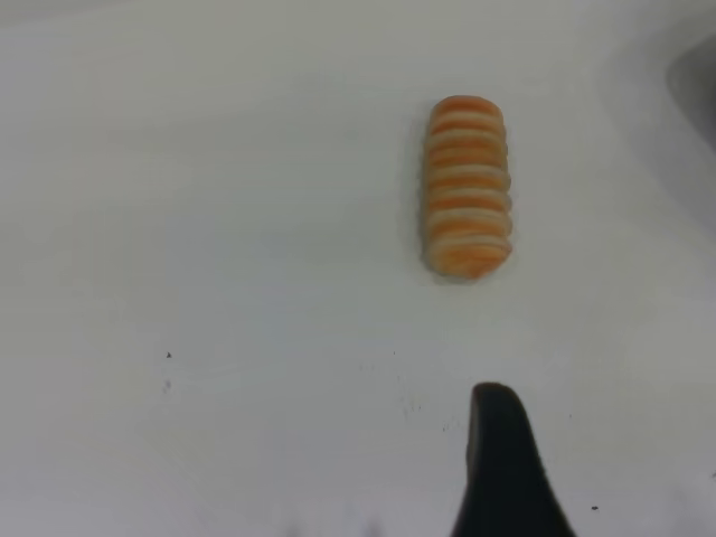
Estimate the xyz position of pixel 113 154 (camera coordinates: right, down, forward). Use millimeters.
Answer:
(-193, -93, 528)

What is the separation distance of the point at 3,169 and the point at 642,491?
1.666ft

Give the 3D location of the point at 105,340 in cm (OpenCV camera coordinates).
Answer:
(-17.8, 4.4, 47.3)

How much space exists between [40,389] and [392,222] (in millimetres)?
269

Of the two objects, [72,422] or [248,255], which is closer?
[72,422]

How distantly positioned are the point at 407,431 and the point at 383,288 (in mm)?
104

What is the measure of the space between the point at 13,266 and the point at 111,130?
0.418 ft

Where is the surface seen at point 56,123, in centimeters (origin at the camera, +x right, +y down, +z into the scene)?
(-23.9, -11.9, 53.6)

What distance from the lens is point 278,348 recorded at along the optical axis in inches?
18.78

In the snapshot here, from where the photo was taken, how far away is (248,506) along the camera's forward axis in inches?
17.19

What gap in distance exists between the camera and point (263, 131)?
1.784 ft

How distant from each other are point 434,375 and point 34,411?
0.873ft

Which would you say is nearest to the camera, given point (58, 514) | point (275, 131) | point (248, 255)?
point (58, 514)

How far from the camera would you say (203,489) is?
0.439m

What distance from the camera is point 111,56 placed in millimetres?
563

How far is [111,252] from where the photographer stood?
0.498 metres

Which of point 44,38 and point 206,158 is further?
point 44,38

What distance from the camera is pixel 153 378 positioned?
1.524 ft

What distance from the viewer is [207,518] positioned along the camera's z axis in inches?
17.03

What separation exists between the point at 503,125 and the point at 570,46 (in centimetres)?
12.3

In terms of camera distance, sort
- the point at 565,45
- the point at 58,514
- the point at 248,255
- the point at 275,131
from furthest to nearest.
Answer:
the point at 565,45
the point at 275,131
the point at 248,255
the point at 58,514

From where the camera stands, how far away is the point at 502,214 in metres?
0.487

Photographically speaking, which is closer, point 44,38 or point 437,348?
point 437,348
